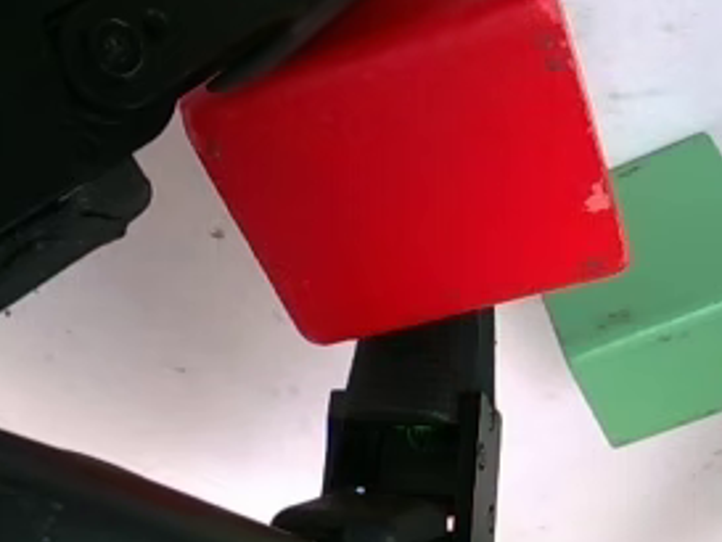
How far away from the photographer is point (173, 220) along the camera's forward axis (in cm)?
24.1

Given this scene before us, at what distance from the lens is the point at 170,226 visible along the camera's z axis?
0.242 metres

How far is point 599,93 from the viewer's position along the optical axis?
0.234 meters

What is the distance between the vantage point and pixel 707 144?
0.808 ft

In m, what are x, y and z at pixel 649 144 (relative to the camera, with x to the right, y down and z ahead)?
(0.066, -0.029, 0.249)

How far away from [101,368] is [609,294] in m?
0.135

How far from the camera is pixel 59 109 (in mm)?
85

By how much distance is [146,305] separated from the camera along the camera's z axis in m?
0.263

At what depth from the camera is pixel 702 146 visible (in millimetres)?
246

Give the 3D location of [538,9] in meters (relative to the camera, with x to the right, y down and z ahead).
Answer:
(0.017, -0.026, 0.106)

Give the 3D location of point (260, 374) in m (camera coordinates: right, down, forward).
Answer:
(-0.029, 0.029, 0.294)

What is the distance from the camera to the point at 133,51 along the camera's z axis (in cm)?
8.8

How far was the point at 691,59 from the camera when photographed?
0.760 ft
